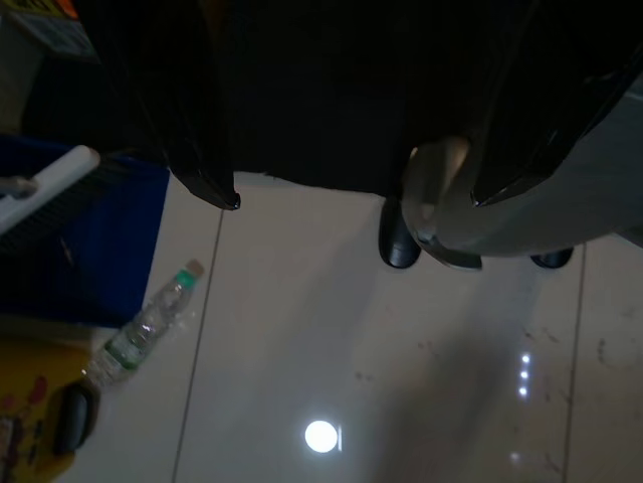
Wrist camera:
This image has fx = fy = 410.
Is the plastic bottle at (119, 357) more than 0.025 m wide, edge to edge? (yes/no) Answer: yes
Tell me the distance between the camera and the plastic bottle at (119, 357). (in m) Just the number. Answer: 0.594
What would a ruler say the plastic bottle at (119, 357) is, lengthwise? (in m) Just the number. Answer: 0.213
